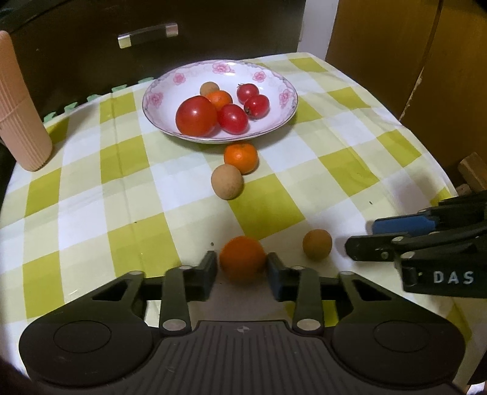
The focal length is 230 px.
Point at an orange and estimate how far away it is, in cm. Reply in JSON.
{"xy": [242, 258], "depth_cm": 13.7}
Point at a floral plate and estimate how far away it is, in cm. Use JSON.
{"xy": [283, 94], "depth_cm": 25.2}
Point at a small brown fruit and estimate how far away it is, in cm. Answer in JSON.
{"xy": [317, 244], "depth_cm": 16.2}
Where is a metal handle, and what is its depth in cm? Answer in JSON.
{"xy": [148, 33], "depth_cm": 23.0}
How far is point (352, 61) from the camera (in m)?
0.668
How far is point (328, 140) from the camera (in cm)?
24.7
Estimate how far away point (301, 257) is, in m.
0.173
